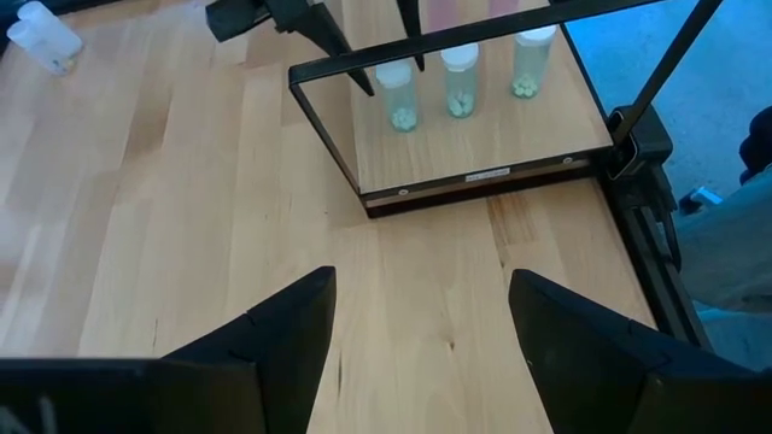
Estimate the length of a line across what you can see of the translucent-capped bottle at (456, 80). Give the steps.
Actual size ≈ 2.4 cm
Edges: (445, 80), (477, 80)
Size in the image = 477 - 445 = 32 px
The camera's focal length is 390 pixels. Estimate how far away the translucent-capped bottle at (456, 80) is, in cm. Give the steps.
Depth = focal length · actual size / size in the image = 390 · 2.4 / 32 = 29.2 cm
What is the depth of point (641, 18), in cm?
130.6
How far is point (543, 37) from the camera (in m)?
0.268
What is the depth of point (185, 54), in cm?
50.1
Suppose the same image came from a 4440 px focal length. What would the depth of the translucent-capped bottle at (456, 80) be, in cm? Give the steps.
Depth = focal length · actual size / size in the image = 4440 · 2.4 / 32 = 333.0 cm
